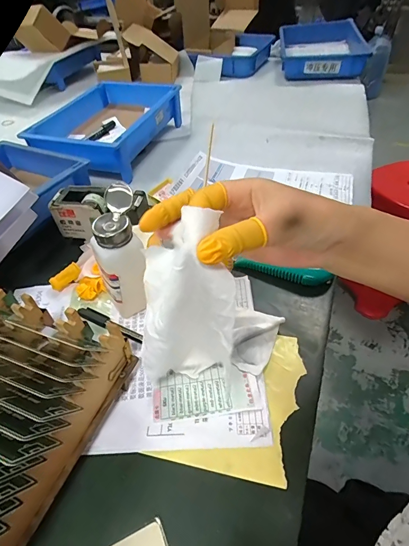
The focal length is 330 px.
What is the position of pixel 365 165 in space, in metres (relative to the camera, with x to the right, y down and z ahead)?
(0.308, -0.207, 0.640)

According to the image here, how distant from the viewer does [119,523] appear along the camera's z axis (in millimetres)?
274

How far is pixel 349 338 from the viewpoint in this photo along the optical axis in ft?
3.954

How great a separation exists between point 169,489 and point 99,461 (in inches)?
2.73

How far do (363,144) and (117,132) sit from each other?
0.508m

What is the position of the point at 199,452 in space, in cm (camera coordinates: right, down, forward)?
(-0.4, 16.6, 30.7)

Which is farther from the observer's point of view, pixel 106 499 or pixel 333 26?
pixel 333 26

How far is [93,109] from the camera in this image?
0.787 m

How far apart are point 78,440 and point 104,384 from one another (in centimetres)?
5.1

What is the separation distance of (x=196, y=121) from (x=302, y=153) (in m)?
0.267

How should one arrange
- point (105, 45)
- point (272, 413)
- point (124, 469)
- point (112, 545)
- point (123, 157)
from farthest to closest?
point (105, 45)
point (123, 157)
point (272, 413)
point (124, 469)
point (112, 545)

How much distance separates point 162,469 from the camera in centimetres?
30.1

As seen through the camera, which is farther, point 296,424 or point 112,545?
point 296,424

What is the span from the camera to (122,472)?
11.80 inches

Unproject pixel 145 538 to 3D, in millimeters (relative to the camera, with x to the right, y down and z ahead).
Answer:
(-47, 212, 266)

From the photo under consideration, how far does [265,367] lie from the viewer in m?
0.360

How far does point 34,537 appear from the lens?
268mm

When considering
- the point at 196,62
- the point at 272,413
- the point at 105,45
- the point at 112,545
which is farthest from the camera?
the point at 105,45

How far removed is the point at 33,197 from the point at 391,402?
1.140m

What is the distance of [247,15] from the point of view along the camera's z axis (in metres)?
1.187

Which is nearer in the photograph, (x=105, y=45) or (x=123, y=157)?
(x=123, y=157)

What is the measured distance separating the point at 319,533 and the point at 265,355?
24.5cm

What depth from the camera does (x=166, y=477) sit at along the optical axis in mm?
296
